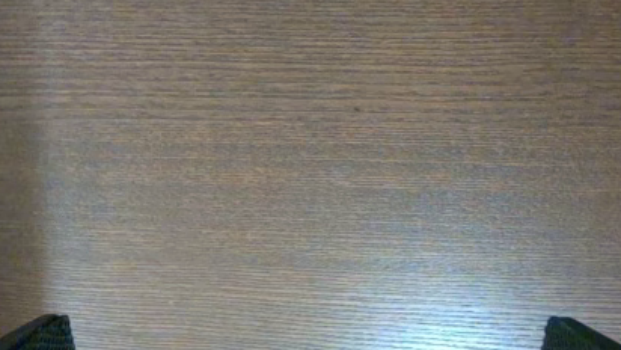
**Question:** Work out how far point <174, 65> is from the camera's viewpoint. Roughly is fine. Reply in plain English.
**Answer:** Close to 268 mm.

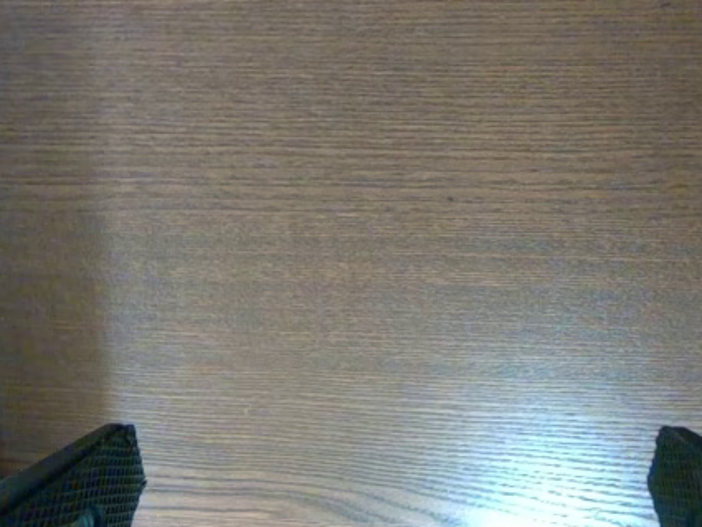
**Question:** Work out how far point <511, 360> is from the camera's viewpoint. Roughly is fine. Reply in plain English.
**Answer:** Close to 273 mm.

